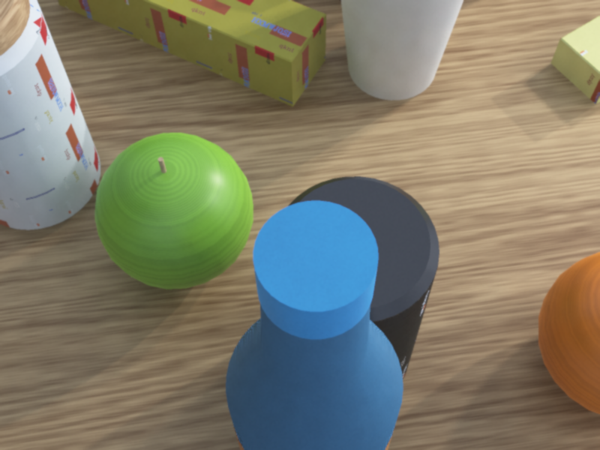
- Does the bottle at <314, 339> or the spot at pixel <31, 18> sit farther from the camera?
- I'd go with the spot at pixel <31, 18>.
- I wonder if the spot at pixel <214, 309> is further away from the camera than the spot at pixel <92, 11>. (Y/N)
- N
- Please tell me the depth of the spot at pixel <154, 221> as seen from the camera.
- I'd say 39 cm.
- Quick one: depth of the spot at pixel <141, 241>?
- Roughly 39 cm.
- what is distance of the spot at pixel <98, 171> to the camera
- Around 47 cm.
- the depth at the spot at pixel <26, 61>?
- Approximately 37 cm.
